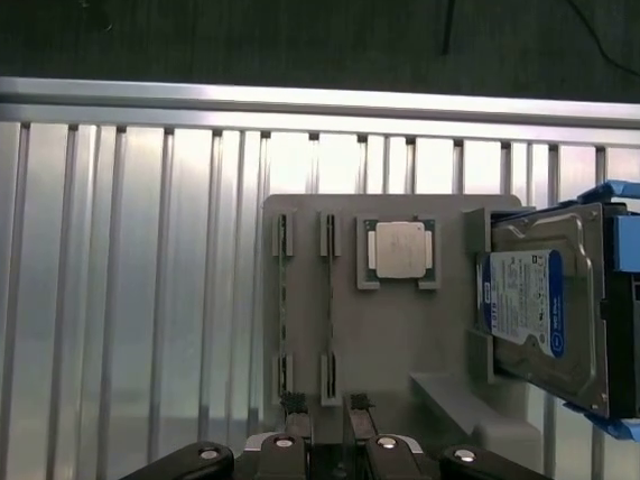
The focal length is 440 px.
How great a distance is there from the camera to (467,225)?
0.351 metres

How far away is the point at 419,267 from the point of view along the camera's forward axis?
340mm

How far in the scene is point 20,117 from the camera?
35.3 cm

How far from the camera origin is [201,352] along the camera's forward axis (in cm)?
35.0

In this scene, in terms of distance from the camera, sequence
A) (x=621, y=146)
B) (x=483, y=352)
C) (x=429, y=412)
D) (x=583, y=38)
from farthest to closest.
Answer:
(x=583, y=38)
(x=621, y=146)
(x=429, y=412)
(x=483, y=352)

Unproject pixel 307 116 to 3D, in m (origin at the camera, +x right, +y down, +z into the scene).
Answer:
(-0.010, -0.102, 0.366)

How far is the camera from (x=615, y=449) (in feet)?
1.187

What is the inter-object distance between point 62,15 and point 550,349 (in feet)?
4.705

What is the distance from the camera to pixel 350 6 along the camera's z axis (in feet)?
4.059

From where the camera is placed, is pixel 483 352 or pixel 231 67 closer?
pixel 483 352

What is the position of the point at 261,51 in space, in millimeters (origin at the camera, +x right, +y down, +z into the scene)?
(-161, -521, 1211)

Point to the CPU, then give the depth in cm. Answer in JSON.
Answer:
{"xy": [398, 249], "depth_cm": 34.0}

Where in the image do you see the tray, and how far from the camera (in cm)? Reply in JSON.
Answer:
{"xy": [396, 350], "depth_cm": 35.0}

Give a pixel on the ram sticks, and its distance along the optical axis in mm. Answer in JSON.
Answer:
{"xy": [331, 304], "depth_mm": 345}

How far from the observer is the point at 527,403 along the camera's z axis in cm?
35.9

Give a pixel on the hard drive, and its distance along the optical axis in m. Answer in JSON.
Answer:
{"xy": [541, 304], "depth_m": 0.257}

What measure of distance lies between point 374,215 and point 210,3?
44.67 inches

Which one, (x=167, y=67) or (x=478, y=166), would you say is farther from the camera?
(x=167, y=67)

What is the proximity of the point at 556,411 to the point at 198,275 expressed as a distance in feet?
1.019

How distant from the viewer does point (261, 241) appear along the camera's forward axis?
14.09 inches

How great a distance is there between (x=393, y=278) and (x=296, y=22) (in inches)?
42.72
